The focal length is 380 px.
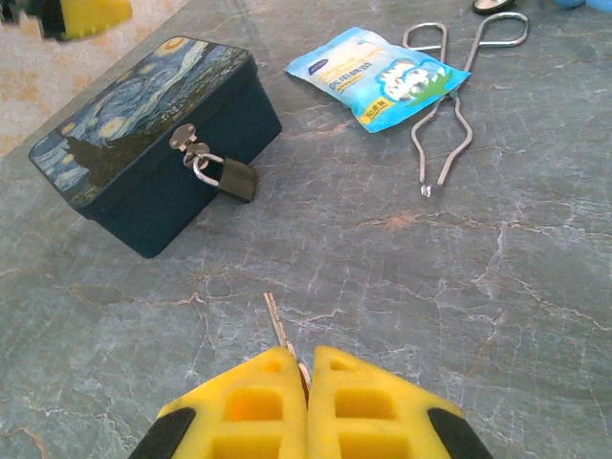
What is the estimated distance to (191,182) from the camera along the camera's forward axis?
294 millimetres

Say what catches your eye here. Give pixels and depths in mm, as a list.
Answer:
- padlock (231, 176): 288 mm
- blue packet (368, 77): 318 mm
- table (535, 288): 196 mm
- key (279, 330): 228 mm
- starry-night box (144, 143): 259 mm

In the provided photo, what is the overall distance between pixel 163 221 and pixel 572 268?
271 mm

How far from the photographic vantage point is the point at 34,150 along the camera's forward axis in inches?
12.23

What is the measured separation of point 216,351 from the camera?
0.773 feet

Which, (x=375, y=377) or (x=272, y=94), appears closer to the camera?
(x=375, y=377)

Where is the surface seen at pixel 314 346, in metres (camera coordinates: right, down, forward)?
(0.002, 0.070, 0.217)

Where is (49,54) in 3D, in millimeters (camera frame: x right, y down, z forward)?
(-400, -264, 568)

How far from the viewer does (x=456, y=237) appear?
0.23 metres

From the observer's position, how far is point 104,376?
0.827 ft

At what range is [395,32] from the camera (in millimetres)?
375

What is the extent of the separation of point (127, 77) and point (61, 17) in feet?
0.20

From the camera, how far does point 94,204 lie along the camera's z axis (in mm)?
242

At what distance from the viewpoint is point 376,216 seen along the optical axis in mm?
255

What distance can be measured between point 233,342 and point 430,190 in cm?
16.3

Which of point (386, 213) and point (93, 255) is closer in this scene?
point (386, 213)

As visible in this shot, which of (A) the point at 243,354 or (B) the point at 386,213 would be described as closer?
(A) the point at 243,354

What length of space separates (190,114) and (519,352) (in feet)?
0.82
